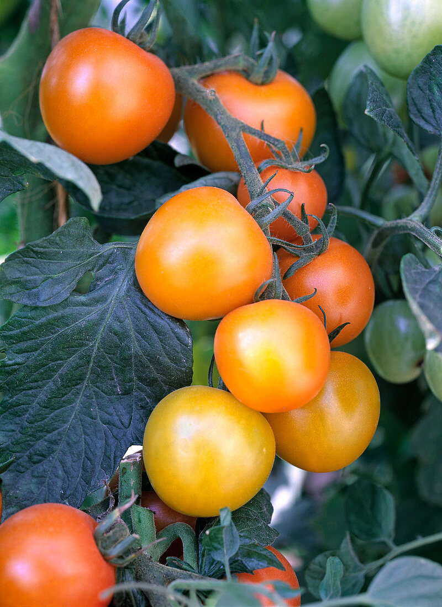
If I'm looking through this camera, how far away is the green stem at (x=129, y=483)?

37.6 centimetres

What is the depth value of the small red tomato at (x=333, y=287)?

37.8 centimetres

From the camera's point of view, is the green unripe tomato at (x=350, y=71) or the ripening tomato at (x=201, y=255) farther away?

The green unripe tomato

camera to point (x=31, y=36) longer than camera to point (x=343, y=307)? True or false?

True

Report the depth value at point (x=185, y=49).

49.3 centimetres

Guess how far the tomato leaf at (x=396, y=126) is from the lens.

41.3 centimetres

What depth does the camera see point (x=336, y=334) at?

37.9 centimetres

